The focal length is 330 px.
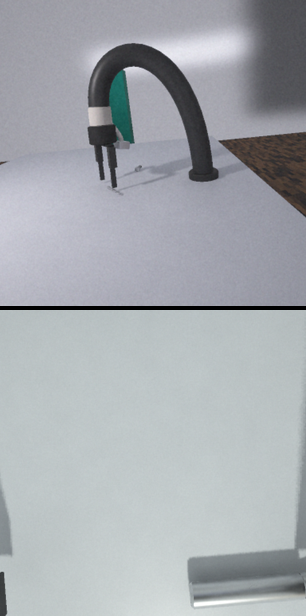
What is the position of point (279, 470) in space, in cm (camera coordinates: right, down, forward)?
(4.2, 0.2, 10.9)

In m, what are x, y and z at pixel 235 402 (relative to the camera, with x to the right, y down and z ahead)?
(0.026, -0.019, 0.105)

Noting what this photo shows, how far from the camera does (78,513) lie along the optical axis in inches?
4.41

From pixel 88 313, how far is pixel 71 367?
1.6 centimetres

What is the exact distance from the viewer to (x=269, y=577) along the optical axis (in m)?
0.11

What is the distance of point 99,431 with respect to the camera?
10.7 cm

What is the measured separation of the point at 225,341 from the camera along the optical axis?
101 mm

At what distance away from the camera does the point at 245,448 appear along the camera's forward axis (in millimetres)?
107

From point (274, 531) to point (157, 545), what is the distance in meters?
0.04

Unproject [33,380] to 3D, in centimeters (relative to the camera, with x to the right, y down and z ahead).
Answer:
(-3.7, -2.6, 10.4)

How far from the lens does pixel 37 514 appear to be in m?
0.11

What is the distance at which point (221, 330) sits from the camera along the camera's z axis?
0.330ft

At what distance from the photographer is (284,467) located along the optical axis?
0.356 ft

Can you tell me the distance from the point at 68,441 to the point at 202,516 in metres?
0.05

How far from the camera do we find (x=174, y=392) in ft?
0.34

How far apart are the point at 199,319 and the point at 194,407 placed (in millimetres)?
26
